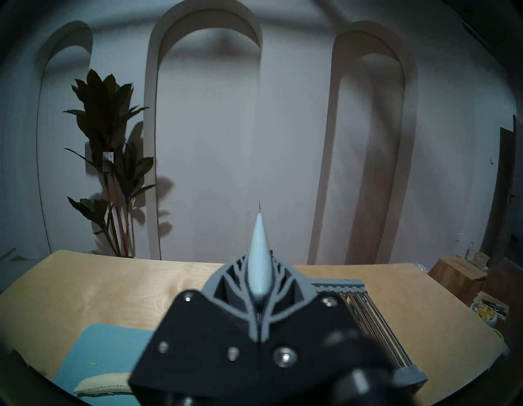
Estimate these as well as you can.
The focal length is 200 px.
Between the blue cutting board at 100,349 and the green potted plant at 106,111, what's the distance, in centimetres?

130.3 centimetres

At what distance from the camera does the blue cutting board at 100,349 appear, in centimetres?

26.2 centimetres

